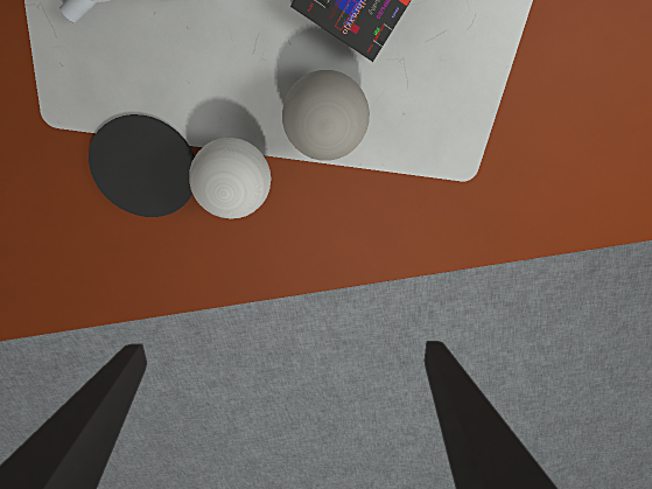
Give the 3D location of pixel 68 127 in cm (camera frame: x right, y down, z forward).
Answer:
(-22.9, -10.4, 40.3)

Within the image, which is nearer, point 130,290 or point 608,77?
point 608,77

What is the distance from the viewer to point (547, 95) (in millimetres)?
405

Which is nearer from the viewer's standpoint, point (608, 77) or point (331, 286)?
point (608, 77)

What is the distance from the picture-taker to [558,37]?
0.383 m

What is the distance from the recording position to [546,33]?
1.251 feet

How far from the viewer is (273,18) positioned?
368mm

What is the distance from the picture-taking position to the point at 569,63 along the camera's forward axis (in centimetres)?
39.3

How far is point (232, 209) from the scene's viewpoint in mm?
375

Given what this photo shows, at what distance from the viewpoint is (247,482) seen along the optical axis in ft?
5.285

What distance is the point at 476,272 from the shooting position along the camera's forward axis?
121.9 centimetres

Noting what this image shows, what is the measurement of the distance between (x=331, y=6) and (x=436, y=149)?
157mm

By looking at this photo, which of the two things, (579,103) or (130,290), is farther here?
(130,290)

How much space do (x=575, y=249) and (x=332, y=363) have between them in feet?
3.188

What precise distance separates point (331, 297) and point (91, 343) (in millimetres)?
701

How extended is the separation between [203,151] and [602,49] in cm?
34.2

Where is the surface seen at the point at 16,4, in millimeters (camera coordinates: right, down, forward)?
(-244, -190, 358)
